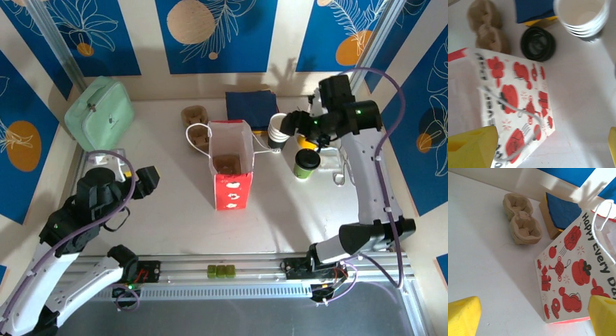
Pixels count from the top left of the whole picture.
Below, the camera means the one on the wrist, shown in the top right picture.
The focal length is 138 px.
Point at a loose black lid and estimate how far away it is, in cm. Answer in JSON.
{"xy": [537, 43], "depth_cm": 38.3}
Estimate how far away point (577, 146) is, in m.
0.397
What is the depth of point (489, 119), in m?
0.194
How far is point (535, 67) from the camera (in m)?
0.373
